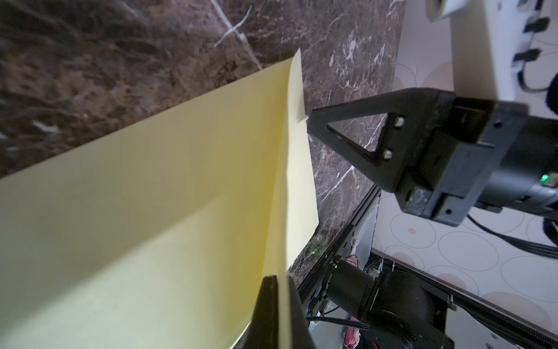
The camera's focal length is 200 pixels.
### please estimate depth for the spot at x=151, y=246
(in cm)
10.2 cm

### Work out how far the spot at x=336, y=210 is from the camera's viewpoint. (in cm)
31.2 cm

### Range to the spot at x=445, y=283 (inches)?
20.9 in

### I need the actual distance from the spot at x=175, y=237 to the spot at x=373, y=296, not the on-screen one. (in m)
0.281 m

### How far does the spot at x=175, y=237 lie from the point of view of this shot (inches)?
4.4 in

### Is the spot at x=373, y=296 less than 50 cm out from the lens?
yes

